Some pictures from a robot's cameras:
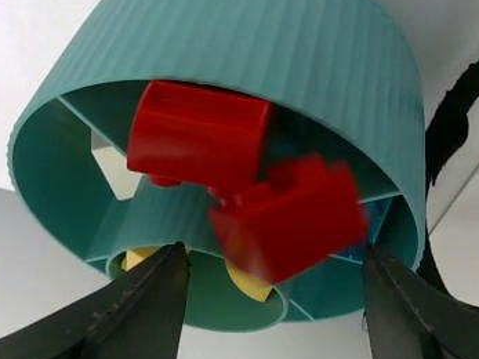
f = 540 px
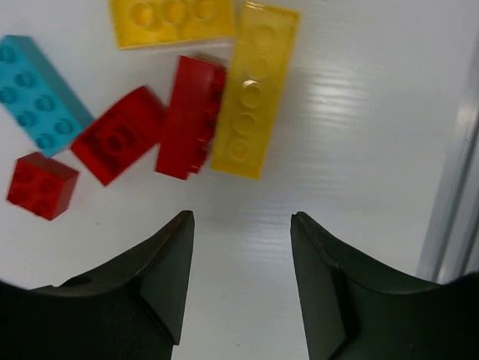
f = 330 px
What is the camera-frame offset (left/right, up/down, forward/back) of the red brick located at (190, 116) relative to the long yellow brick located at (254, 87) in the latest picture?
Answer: 34 millimeters left, 18 millimeters down, 11 millimeters back
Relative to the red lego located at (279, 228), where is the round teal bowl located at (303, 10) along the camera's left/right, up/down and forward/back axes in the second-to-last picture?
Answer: 6 millimeters right, 67 millimeters up, 27 millimeters forward
